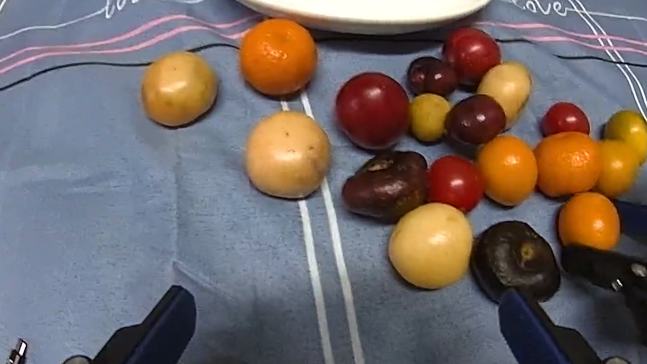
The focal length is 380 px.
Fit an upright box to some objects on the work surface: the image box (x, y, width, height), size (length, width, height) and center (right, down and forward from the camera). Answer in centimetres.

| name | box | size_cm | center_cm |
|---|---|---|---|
| pale yellow fruit | [388, 203, 85, 86] | [3.6, 3.3, 2.7] | [4.6, 3.2, 16.4] |
| pale yellow fruit | [245, 111, 86, 88] | [3.9, 3.6, 2.3] | [-1.7, -1.1, 18.5] |
| dark purple fruit | [445, 94, 62, 53] | [2.8, 2.4, 3.2] | [8.0, -2.8, 19.3] |
| pale yellow fruit | [141, 52, 76, 75] | [4.4, 3.6, 2.3] | [-8.2, -5.1, 20.2] |
| small yellow fruit | [410, 94, 41, 50] | [2.2, 1.9, 1.6] | [5.9, -3.5, 20.5] |

